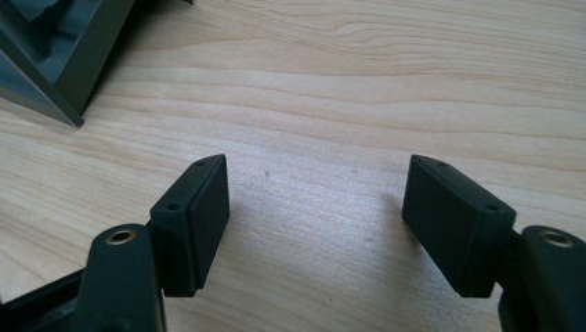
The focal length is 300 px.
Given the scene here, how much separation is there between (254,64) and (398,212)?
0.303 feet

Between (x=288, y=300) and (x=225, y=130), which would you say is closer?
(x=288, y=300)

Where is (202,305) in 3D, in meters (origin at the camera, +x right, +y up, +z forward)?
(-0.028, -0.044, 0.093)

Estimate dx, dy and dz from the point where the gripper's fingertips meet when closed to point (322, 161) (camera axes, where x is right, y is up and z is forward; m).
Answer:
(0.003, 0.008, 0.005)

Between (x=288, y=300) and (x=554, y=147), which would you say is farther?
(x=554, y=147)

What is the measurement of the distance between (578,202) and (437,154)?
0.051 metres

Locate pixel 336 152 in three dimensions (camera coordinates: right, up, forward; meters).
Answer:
(0.017, 0.005, 0.119)

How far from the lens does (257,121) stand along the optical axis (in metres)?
0.127

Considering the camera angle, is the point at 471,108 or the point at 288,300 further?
the point at 471,108

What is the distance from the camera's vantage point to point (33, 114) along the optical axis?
0.420ft

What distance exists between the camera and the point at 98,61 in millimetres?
126

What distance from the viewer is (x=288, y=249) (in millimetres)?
102

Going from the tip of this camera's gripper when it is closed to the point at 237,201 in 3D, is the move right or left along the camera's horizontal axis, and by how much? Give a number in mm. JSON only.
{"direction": "left", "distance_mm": 29}

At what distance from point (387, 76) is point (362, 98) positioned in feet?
0.060

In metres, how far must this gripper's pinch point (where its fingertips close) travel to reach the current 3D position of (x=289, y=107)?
0.038

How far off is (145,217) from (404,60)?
131 millimetres

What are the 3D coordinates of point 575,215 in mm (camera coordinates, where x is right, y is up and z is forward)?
(101, -18, 106)

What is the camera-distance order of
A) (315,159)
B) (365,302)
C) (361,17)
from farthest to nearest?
1. (361,17)
2. (315,159)
3. (365,302)

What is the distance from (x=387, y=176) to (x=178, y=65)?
0.352 ft

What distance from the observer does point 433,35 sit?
151mm

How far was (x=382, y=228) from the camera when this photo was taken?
0.344 feet

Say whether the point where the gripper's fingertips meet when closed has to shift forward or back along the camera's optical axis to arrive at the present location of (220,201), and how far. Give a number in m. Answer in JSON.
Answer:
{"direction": "back", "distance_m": 0.029}

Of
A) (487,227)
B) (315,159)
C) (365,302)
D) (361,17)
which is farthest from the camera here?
(361,17)

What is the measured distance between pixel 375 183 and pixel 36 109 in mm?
142

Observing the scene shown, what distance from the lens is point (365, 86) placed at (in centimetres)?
13.6

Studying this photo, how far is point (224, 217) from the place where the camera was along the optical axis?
9.2 centimetres

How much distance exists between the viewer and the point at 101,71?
0.460ft
